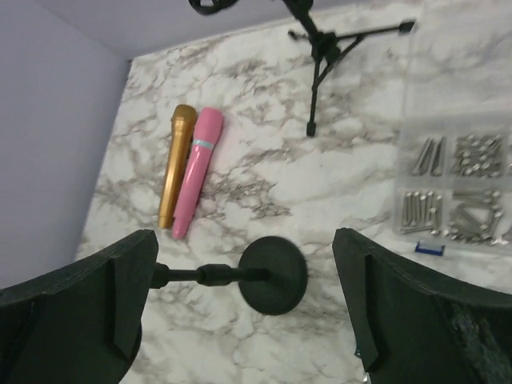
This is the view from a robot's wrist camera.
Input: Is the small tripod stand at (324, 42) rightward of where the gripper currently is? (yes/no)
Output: yes
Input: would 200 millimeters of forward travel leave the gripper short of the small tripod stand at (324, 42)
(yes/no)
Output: yes
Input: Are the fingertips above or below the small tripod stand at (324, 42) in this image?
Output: below
